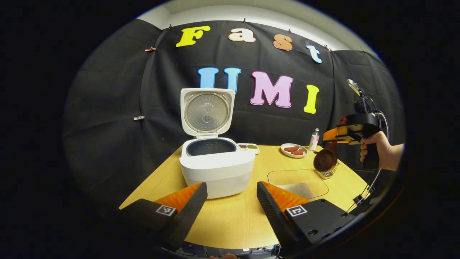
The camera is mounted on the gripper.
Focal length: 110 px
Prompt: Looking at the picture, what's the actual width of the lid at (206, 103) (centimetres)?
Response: 23.8

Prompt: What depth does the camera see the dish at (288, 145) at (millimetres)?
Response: 808

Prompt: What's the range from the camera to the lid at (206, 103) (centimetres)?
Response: 48.6

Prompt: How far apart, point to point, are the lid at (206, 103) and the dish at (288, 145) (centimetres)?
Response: 69.1

